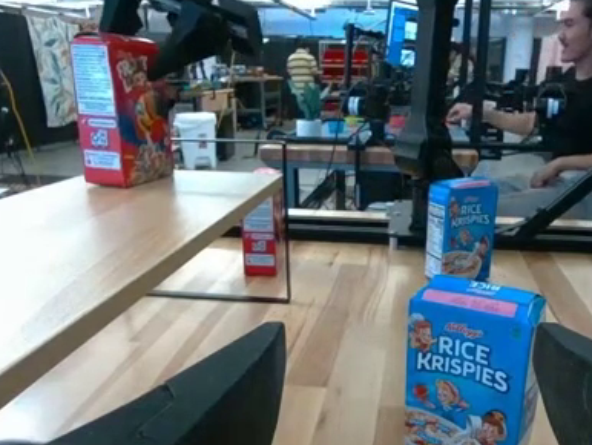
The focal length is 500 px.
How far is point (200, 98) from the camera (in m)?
4.182
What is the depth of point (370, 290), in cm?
60.3
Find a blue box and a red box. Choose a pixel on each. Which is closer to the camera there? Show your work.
Blue box: at (471, 387), depth ≈ 29.4 cm
Red box: at (124, 126), depth ≈ 42.9 cm
Depths: 29.4 < 42.9
Closer to the camera: blue box
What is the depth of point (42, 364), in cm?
19.0
